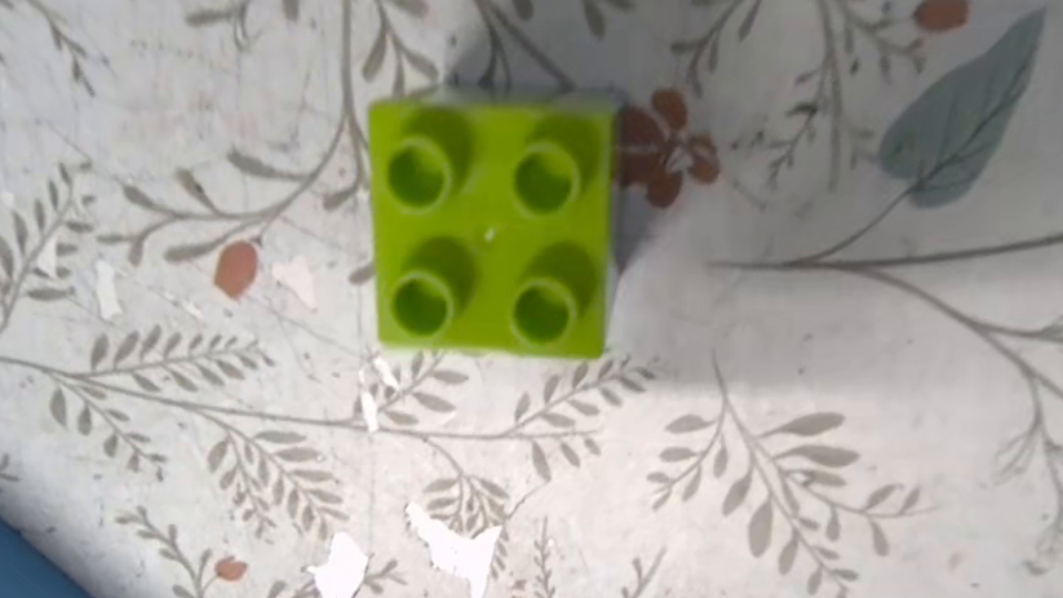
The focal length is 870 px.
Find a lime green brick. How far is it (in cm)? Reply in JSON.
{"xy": [492, 178], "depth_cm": 11.3}
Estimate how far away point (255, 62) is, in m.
0.15
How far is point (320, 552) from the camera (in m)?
0.18
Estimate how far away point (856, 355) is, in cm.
15.8
